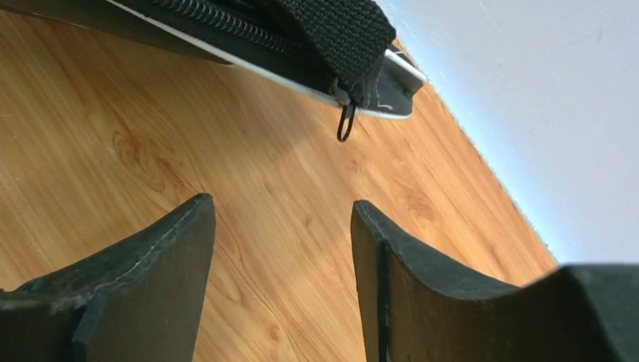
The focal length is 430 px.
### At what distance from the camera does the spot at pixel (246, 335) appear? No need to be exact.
26 centimeters.

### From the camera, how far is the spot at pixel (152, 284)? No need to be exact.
9 centimeters.

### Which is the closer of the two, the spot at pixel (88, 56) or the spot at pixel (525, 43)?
The spot at pixel (88, 56).

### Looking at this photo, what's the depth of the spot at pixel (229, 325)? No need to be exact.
26 centimeters.

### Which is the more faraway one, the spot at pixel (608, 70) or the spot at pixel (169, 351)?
The spot at pixel (608, 70).

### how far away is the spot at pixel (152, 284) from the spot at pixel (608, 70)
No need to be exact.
47 centimeters.

